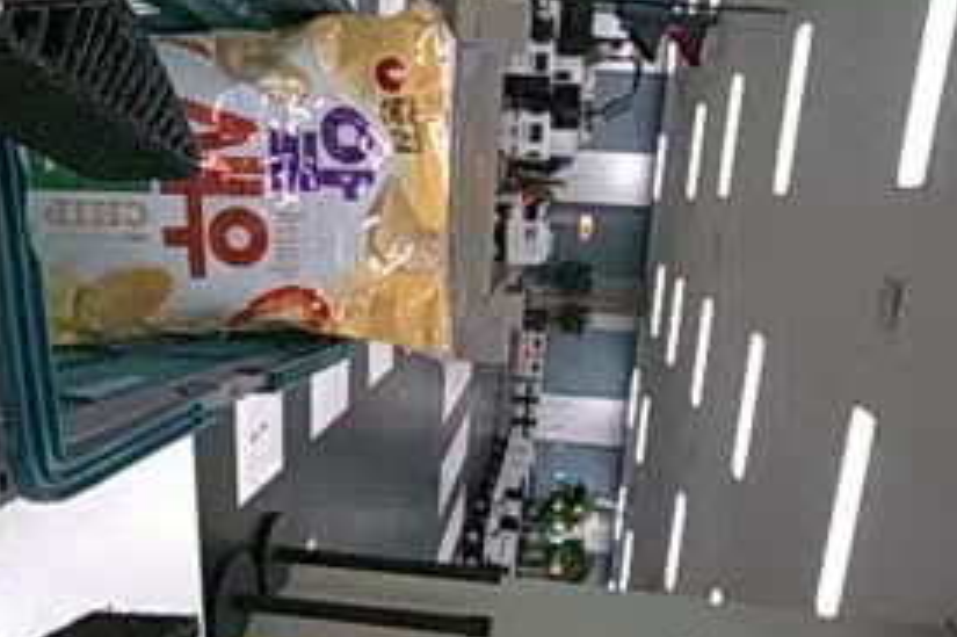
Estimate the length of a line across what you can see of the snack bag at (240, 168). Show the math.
Real size ≈ 14.6 cm
Endpoints: (240, 33), (240, 328)
Size in pixels = 328 - 33 = 295 px
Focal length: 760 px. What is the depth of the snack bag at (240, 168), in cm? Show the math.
Distance from the camera = focal length × real size / size in pixels = 760 × 14.6 / 295 = 37.6 cm
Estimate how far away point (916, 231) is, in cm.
363.6
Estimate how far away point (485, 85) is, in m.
6.993
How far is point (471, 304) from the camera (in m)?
7.231
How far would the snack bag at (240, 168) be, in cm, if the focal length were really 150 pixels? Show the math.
Distance from the camera = focal length × real size / size in pixels = 150 × 14.6 / 295 = 7.4 cm
